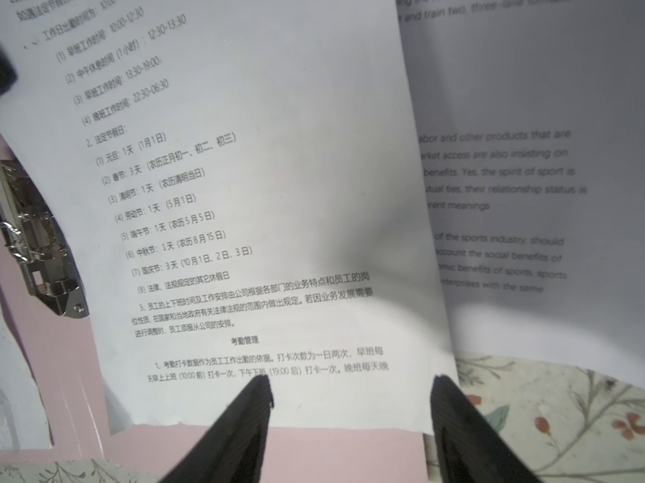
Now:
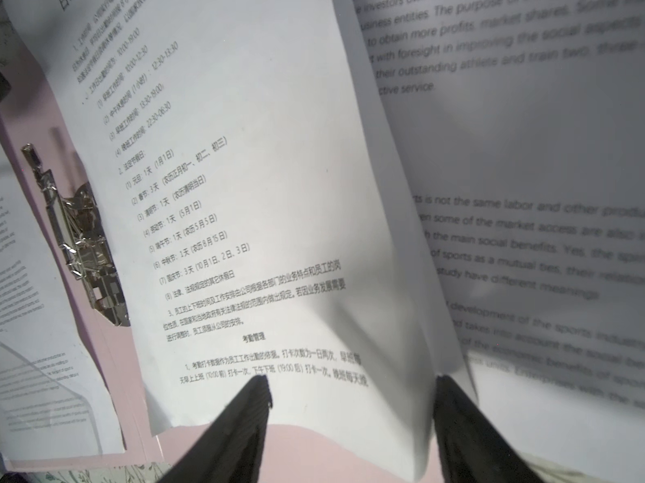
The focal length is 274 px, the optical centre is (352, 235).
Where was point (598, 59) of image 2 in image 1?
[472, 16]
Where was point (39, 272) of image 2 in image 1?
out of view
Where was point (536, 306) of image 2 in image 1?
[447, 223]
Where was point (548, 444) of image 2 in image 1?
[465, 338]
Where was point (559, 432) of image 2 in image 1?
[472, 326]
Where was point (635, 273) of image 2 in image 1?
[511, 184]
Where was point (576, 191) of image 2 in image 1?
[467, 123]
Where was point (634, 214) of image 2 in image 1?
[506, 137]
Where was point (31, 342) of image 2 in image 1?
out of view
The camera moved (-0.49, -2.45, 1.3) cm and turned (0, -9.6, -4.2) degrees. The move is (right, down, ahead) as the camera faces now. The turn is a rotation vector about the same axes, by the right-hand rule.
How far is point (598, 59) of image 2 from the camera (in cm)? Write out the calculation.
Match in image 1: (472, 16)
Lens distortion: small, but non-square pixels can throw off triangulation
Depth by eye ≈ 7.8 cm
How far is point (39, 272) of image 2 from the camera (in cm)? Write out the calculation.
Match in image 1: out of view, so can't triangulate
Depth by eye ≈ 22.9 cm
